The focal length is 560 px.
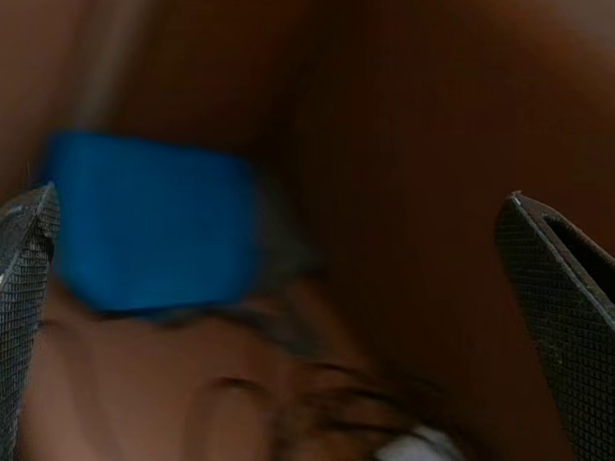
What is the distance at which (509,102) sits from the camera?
1.977ft

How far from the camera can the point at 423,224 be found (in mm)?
697

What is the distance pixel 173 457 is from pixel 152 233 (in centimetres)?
27.6

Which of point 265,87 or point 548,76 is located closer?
point 548,76

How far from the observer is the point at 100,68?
27.13 inches

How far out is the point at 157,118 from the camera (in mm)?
778

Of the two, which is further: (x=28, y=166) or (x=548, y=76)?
(x=28, y=166)

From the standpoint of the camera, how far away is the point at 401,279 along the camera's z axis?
29.22 inches

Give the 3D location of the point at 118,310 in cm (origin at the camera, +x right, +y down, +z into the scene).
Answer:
(-23.5, 9.9, 67.1)

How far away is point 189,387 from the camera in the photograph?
70.1 centimetres

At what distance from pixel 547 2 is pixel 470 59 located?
86mm

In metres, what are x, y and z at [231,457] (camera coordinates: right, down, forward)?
(-0.095, 0.277, 0.677)

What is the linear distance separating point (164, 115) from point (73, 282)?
27.3cm

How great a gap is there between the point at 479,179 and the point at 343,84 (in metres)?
0.220

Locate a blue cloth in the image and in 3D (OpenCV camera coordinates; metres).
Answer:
[150, 220], at (-0.206, -0.013, 0.709)

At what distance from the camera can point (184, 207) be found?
2.442 ft

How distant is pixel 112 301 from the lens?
66.3cm
